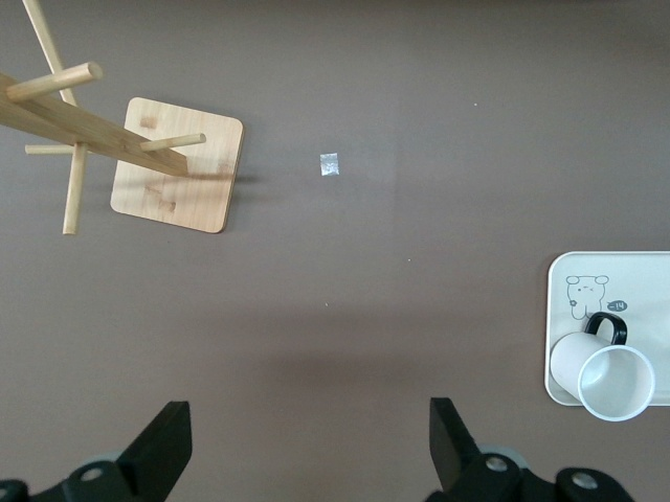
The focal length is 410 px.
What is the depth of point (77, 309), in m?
0.579
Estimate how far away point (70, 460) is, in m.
0.594
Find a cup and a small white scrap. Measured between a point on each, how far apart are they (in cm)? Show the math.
Cup: pixel (610, 377), depth ~ 56.2 cm
Small white scrap: pixel (329, 159), depth ~ 55.9 cm
Offset across the image ~ 49.6 cm
Depth offset = 56.2 - 55.9 = 0.3 cm
Straight-line distance = sqrt(offset across the image**2 + depth offset**2) = sqrt(49.6**2 + 0.3**2) = 49.6 cm
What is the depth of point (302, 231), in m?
0.567
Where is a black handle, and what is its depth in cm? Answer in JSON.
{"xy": [620, 335], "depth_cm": 49.7}
